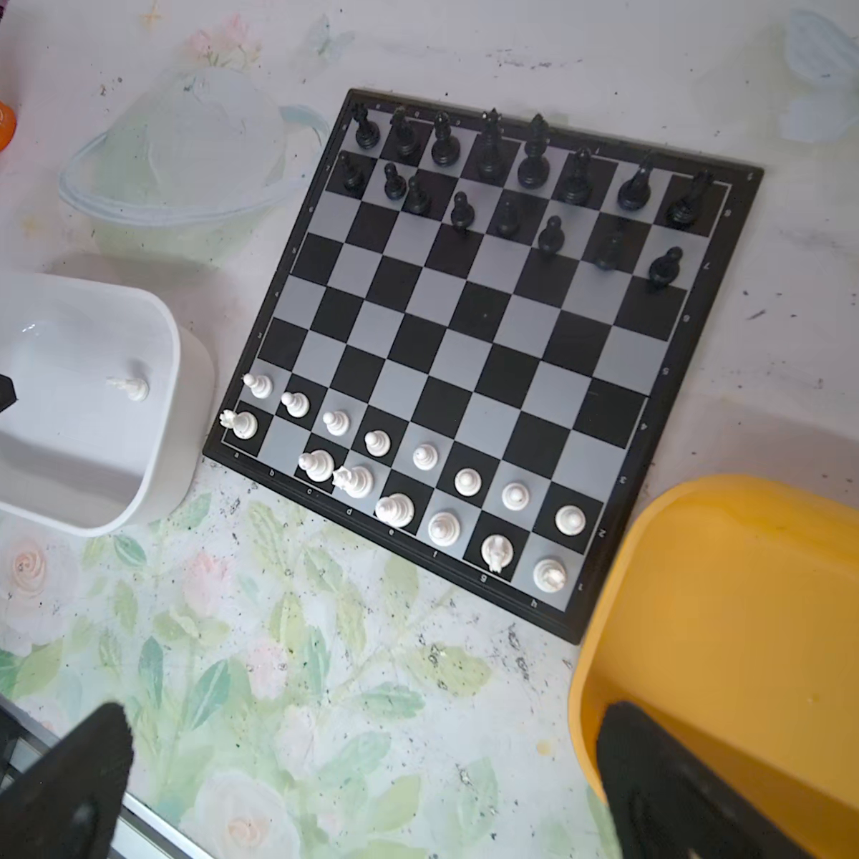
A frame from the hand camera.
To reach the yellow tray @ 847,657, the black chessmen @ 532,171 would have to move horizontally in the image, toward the right.
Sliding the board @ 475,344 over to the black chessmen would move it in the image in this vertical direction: up.
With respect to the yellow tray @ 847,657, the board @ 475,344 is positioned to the left in the frame.
